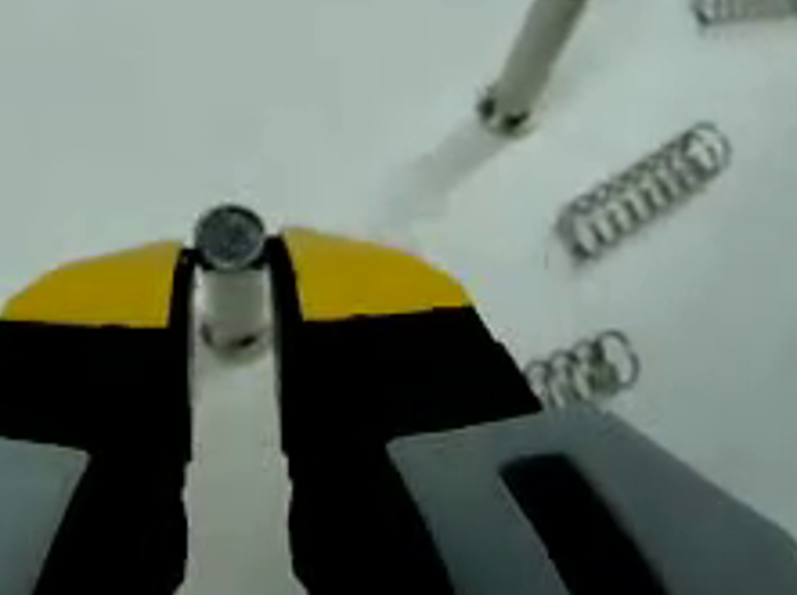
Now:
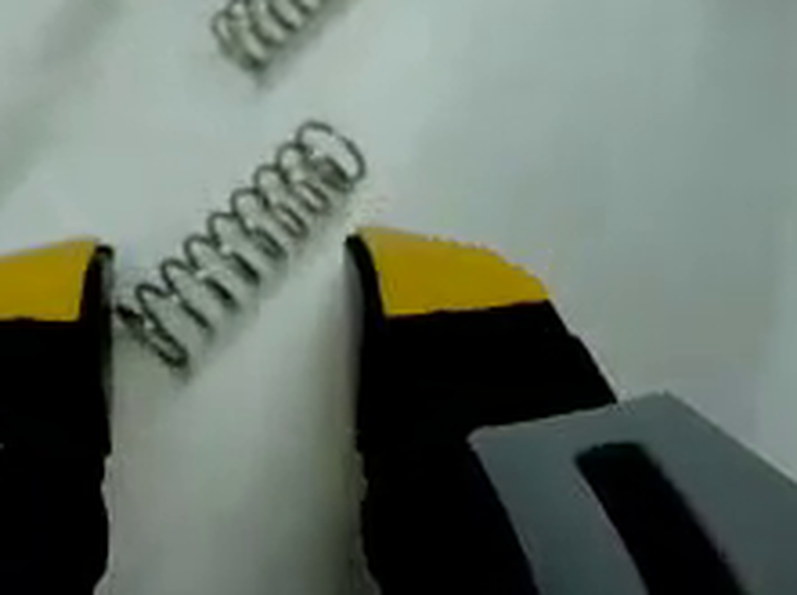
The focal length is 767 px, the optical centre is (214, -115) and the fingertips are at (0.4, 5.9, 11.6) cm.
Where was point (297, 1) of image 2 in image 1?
[631, 209]
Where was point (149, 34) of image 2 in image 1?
[504, 196]
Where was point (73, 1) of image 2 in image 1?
[452, 142]
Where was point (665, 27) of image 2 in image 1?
out of view
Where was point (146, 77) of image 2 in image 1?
[492, 234]
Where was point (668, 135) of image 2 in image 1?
out of view
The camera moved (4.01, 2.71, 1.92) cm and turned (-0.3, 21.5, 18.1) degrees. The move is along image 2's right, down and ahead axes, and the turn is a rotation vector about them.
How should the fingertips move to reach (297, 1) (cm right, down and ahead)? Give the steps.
Match in image 1: (631, 209)
Lens distortion: too large to triangulate
Depth ≈ 17.2 cm
Right of the camera = (x - centre x) * depth / focal length = (297 - 214) * 17.2 / 767 = 1.9 cm
Down from the camera = (y - centre y) * depth / focal length = (1 - (-115)) * 17.2 / 767 = 2.6 cm
Offset = (right, down, depth) - fingertips = (1.9, 2.6, 17.2) - (0.4, 5.9, 11.6) = (1.5, -3.3, 5.6) cm
Between the fingers? no
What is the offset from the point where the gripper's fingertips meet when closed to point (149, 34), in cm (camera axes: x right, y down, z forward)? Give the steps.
Match in image 1: (504, 196)
Lens distortion: too large to triangulate
Depth ≈ 16.9 cm
Right of the camera = (x - centre x) * depth / focal length = (149 - 214) * 16.9 / 767 = -1.4 cm
Down from the camera = (y - centre y) * depth / focal length = (34 - (-115)) * 16.9 / 767 = 3.3 cm
Offset = (right, down, depth) - fingertips = (-1.4, 3.3, 16.9) - (0.4, 5.9, 11.6) = (-1.8, -2.6, 5.3) cm
Between the fingers? no
